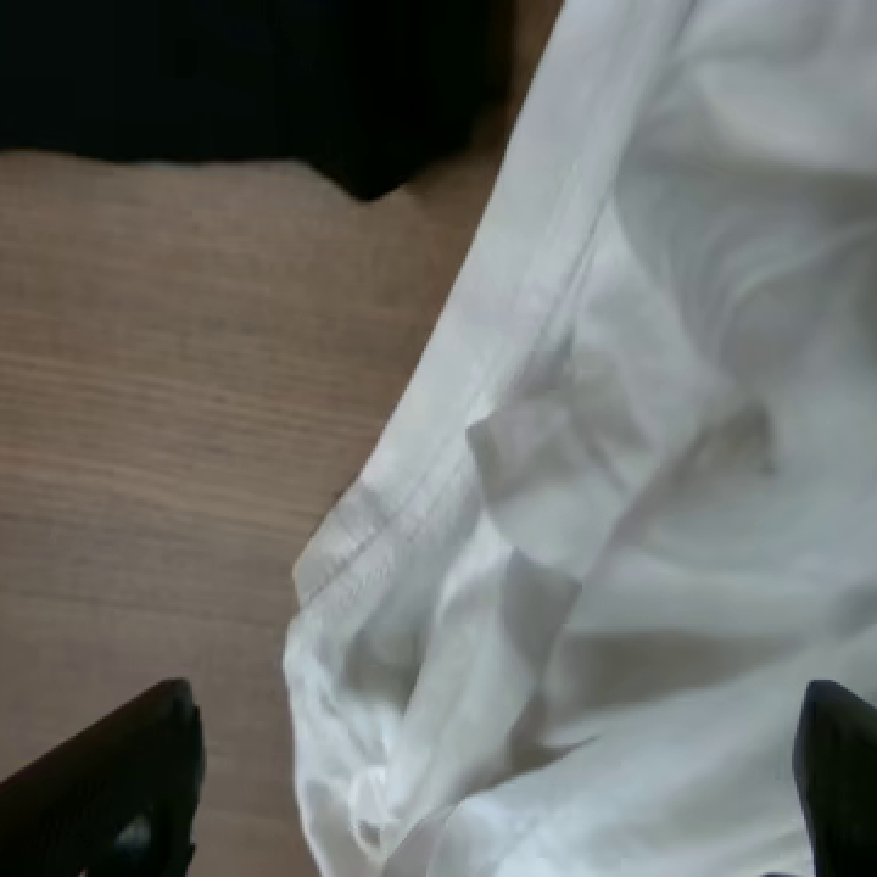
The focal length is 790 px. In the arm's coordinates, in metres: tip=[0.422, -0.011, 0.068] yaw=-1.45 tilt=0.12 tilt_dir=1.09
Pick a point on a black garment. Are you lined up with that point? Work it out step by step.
Black garment: pixel (339, 84)
Spot straight below the gripper: (529, 524)
Gap right in the picture ~ -0.028 m
Gap up in the picture ~ 0.072 m
Picture right, in the arm's axes = (cos(yaw), sin(yaw)) = (cos(-1.45), sin(-1.45)) = (0.121, -0.993)
Picture up, in the arm's axes = (-sin(yaw), cos(yaw)) = (0.993, 0.121)
Move = gap right * picture right + gap up * picture up = -0.028 * (0.121, -0.993) + 0.072 * (0.993, 0.121) = (0.068, 0.037) m
Goal = tip + move = (0.422, -0.011) + (0.068, 0.037) = (0.490, 0.026) m
Length of the move = sqrt(0.068**2 + 0.037**2) = 0.077 m
Lined up (within 0.02 m)? 0.077 >= 0.02, so no
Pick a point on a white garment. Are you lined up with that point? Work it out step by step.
White garment: pixel (788, 451)
Spot straight below the gripper: (529, 524)
Gap right in the picture ~ 0.042 m
Gap up in the picture ~ 0.017 m
Picture right, in the arm's axes = (cos(yaw), sin(yaw)) = (cos(-1.45), sin(-1.45)) = (0.121, -0.993)
Picture up, in the arm's axes = (-sin(yaw), cos(yaw)) = (0.993, 0.121)
Move = gap right * picture right + gap up * picture up = 0.042 * (0.121, -0.993) + 0.017 * (0.993, 0.121) = (0.022, -0.040) m
Goal = tip + move = (0.422, -0.011) + (0.022, -0.040) = (0.444, -0.051) m
Length of the move = sqrt(0.022**2 + (-0.040)**2) = 0.046 m
Lined up (within 0.02 m)? 0.046 >= 0.02, so no
